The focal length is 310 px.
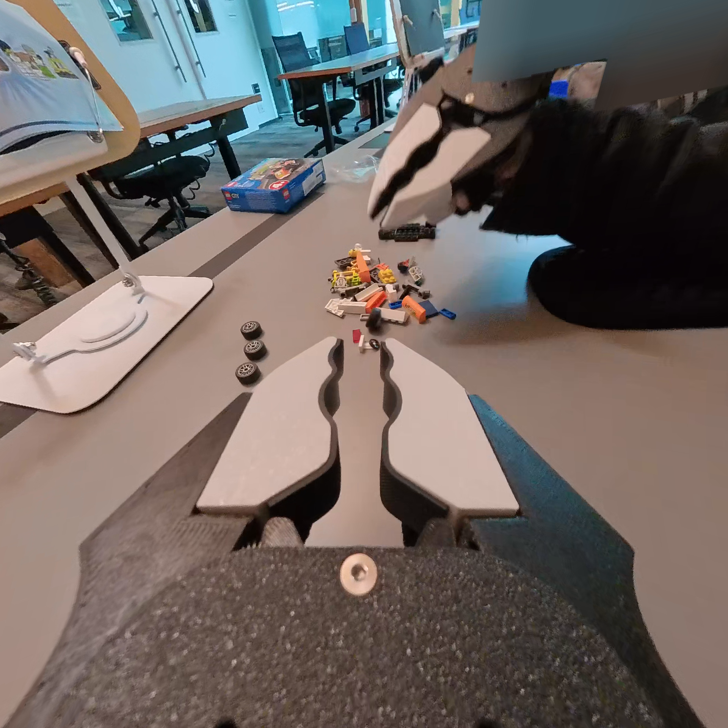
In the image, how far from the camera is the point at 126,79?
361.6 cm

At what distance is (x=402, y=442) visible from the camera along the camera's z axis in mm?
78

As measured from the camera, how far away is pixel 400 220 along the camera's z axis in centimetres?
23.4

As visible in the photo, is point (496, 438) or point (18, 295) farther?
point (18, 295)

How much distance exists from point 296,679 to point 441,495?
3.8 centimetres

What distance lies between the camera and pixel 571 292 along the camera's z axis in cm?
28.7

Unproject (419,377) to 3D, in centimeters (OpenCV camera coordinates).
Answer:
(1.8, 0.4, 10.2)

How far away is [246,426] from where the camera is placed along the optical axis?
82 mm

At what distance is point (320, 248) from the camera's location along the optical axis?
450mm

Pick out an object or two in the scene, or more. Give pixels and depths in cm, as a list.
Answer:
- grey table (551, 433): 21.4 cm

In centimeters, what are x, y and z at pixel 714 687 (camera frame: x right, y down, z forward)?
(14.8, 13.6, 12.8)

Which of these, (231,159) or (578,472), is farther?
(231,159)

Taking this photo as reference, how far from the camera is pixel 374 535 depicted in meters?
0.184

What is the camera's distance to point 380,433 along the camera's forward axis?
0.231m

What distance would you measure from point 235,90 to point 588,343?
659.6 centimetres

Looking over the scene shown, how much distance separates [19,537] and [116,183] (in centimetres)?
250.3

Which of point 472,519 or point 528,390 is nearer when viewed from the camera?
point 472,519

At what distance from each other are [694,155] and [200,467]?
37.5 cm
